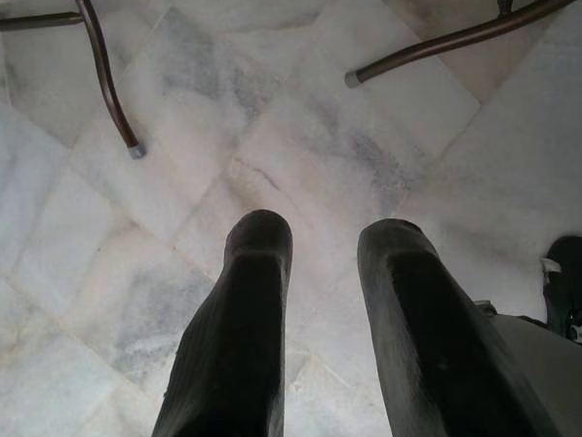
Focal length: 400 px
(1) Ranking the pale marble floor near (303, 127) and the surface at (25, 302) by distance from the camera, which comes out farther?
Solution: the surface at (25, 302)
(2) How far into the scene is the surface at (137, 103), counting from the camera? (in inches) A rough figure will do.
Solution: about 29 in
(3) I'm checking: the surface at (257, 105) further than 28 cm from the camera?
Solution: yes
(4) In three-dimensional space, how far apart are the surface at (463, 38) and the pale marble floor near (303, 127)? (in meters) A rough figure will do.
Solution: about 0.27 m
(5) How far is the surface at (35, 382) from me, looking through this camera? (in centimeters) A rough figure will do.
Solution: about 77 cm
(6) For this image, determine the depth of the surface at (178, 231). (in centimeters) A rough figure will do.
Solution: about 71 cm
